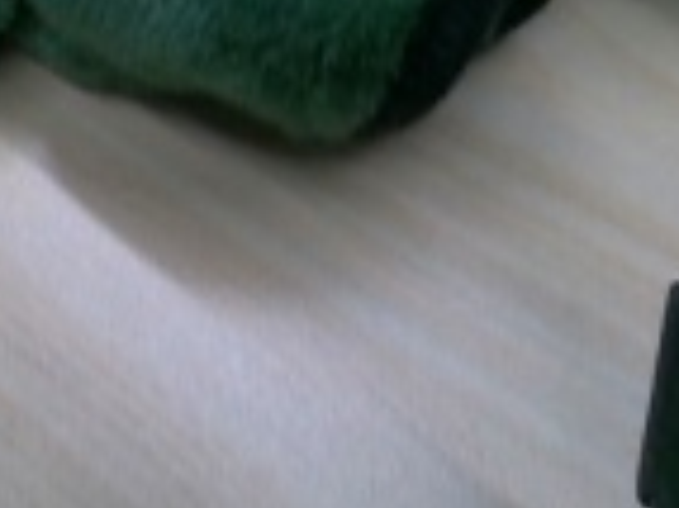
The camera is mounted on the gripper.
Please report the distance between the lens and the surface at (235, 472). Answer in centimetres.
12.2 cm
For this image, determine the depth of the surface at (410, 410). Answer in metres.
0.129 m
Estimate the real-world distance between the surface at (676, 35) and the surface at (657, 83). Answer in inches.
0.4 in
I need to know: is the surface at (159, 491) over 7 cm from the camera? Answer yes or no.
yes
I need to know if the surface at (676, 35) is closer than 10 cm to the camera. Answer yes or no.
no
